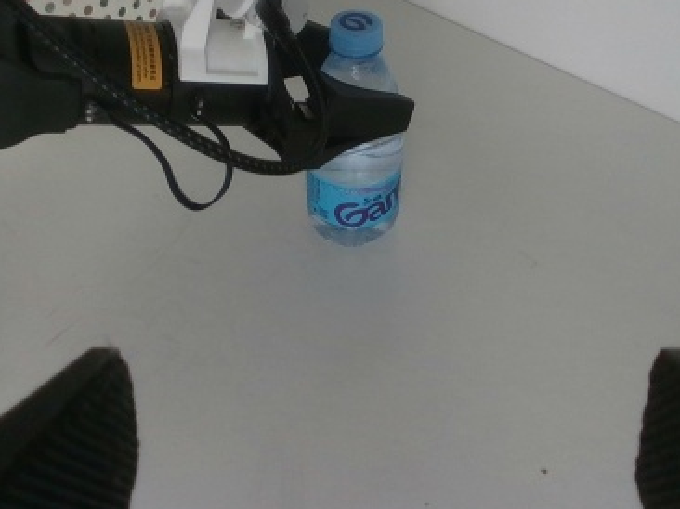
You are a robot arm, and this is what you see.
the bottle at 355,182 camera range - 534mm
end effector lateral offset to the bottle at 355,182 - 4mm left
